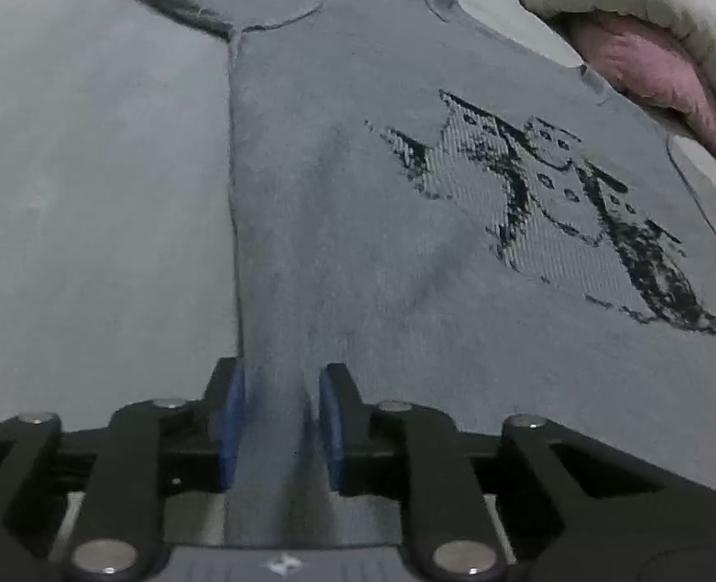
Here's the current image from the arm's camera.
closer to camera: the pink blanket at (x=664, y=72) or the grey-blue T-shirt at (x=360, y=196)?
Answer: the grey-blue T-shirt
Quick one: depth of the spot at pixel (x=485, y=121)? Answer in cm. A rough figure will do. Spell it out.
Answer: thirty-seven centimetres
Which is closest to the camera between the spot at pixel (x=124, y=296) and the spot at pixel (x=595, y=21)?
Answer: the spot at pixel (x=124, y=296)
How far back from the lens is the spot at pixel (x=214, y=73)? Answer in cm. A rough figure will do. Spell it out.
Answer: twenty-seven centimetres
